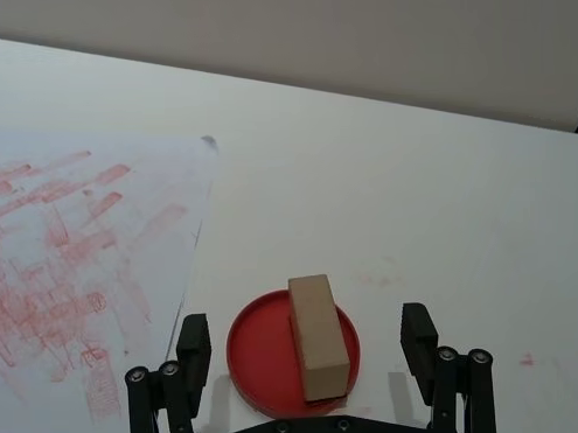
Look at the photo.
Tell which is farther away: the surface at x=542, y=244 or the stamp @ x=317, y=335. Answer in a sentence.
In this photo, of the surface at x=542, y=244 and the stamp @ x=317, y=335, the more distant one is the surface at x=542, y=244.

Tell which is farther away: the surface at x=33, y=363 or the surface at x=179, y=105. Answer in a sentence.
In this photo, of the surface at x=33, y=363 and the surface at x=179, y=105, the more distant one is the surface at x=179, y=105.

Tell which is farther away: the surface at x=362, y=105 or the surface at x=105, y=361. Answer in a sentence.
In this photo, of the surface at x=362, y=105 and the surface at x=105, y=361, the more distant one is the surface at x=362, y=105.

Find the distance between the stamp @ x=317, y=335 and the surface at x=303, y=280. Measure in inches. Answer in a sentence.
Going straight from the stamp @ x=317, y=335 to the surface at x=303, y=280 covers 1.1 inches.

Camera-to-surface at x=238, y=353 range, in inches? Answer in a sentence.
The surface at x=238, y=353 sits 8.8 inches from the camera.

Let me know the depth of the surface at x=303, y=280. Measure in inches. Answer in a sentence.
Seen from the camera, the surface at x=303, y=280 lies at a depth of 8.5 inches.

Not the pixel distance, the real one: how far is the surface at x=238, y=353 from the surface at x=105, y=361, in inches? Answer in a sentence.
The straight-line distance between the surface at x=238, y=353 and the surface at x=105, y=361 is 2.5 inches.

